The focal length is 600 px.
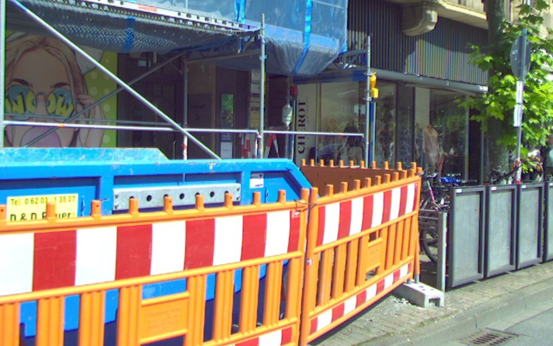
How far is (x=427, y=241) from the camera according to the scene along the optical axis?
688 cm

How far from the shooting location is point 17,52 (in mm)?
7465

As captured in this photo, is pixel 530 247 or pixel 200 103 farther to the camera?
pixel 200 103

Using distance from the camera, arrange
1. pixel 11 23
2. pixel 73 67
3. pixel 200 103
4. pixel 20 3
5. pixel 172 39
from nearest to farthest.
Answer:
pixel 20 3 → pixel 11 23 → pixel 172 39 → pixel 73 67 → pixel 200 103

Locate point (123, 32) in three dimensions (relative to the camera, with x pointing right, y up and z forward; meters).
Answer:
(-1.61, 1.42, 6.18)

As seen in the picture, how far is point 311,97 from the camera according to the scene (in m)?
12.6

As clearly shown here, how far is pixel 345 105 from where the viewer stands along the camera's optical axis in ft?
43.7

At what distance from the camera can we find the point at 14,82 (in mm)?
7431

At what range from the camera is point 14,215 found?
307 centimetres

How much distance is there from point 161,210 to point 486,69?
7538 millimetres

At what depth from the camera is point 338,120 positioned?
13.2 m

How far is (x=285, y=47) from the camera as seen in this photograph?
7925 millimetres

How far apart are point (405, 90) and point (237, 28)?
738 cm

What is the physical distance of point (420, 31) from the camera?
43.6 ft

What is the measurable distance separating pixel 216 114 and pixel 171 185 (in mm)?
5979

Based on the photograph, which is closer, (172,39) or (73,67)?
(172,39)

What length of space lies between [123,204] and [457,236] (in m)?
3.70

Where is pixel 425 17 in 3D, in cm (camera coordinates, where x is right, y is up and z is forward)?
(311, 316, 1293)

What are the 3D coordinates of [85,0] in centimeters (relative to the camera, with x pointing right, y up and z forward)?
(-177, 153, 538)

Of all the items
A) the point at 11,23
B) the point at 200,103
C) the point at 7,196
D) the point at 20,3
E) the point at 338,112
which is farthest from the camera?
the point at 338,112

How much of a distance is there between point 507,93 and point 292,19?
389 cm

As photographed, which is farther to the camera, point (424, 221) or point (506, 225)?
point (506, 225)

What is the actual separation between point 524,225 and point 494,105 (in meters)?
3.00
